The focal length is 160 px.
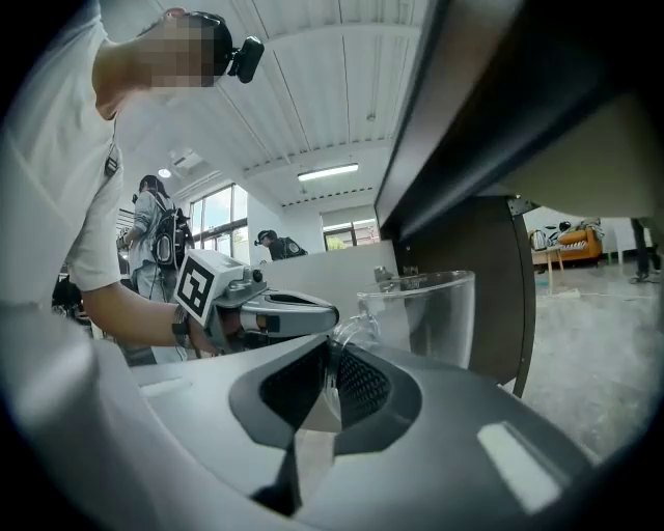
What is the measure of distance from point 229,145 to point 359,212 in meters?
3.691

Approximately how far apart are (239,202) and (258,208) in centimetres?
120.6

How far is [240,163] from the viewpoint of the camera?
2.460 metres

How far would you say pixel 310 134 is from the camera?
7.161 ft

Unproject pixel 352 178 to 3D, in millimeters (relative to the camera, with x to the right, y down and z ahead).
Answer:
(493, -2039, 3731)

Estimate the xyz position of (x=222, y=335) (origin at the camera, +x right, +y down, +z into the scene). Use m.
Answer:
(-0.125, 0.087, 0.146)

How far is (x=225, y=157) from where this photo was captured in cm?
210.1

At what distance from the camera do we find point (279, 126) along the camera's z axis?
1.897 meters

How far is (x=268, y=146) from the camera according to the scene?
225.8 centimetres

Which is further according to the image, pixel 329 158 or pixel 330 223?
pixel 330 223

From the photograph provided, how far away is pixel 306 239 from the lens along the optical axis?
4628mm

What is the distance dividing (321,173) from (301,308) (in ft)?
10.310

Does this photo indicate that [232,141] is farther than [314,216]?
No

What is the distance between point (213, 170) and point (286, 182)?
3.277m

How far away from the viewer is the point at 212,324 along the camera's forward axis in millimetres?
144

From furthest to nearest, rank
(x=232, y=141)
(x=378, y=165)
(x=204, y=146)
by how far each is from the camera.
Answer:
(x=378, y=165), (x=232, y=141), (x=204, y=146)

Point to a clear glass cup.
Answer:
(427,312)

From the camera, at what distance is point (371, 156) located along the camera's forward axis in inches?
108.89
